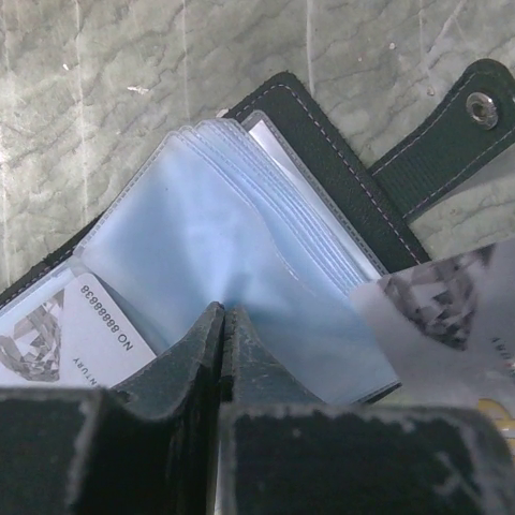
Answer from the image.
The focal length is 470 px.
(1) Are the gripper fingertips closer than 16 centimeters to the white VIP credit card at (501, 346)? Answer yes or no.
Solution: yes
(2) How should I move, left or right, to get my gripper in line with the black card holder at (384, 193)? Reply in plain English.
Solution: Horizontally, the black card holder at (384, 193) is offset from the gripper to the right.
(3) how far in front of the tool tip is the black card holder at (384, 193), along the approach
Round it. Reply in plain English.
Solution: Along the tool axis, the black card holder at (384, 193) sits beyond the tool tip by 3 centimeters.
